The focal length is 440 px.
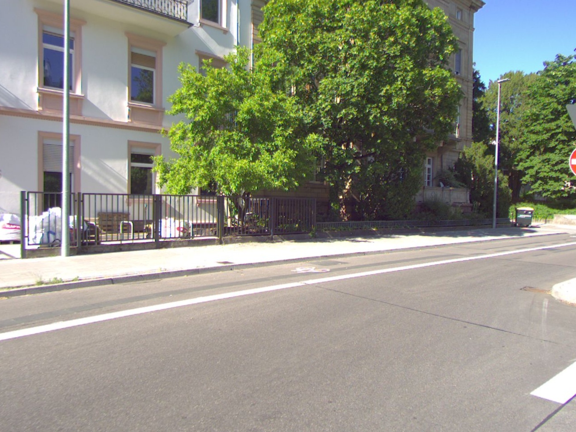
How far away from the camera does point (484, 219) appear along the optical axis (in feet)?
89.3

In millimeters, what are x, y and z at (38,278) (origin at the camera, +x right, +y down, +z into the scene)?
(-4431, 1064, 7660)

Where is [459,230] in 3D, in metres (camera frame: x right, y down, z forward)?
(8.65, 0.71, 23.08)

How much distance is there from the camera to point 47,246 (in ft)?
35.0

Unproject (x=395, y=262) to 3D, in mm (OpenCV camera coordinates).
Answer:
(2786, 1173, 11786)

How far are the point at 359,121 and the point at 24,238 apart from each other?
12703 millimetres

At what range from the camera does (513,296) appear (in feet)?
26.1

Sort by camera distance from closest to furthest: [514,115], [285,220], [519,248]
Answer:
[519,248] < [285,220] < [514,115]

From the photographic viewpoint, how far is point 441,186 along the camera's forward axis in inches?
1008

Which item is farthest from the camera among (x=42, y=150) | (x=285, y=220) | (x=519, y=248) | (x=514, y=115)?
(x=514, y=115)

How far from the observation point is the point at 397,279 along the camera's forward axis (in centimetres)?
924

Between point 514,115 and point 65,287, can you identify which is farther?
point 514,115

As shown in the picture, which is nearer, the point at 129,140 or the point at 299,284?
the point at 299,284

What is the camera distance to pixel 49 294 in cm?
692

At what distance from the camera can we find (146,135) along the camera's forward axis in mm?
17056

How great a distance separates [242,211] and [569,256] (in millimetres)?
10924

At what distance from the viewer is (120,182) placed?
53.8 feet

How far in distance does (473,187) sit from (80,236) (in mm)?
24980

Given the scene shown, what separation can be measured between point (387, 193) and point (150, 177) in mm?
10559

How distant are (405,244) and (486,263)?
3.88 meters

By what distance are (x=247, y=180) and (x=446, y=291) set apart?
24.7 feet

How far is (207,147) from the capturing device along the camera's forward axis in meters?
15.4
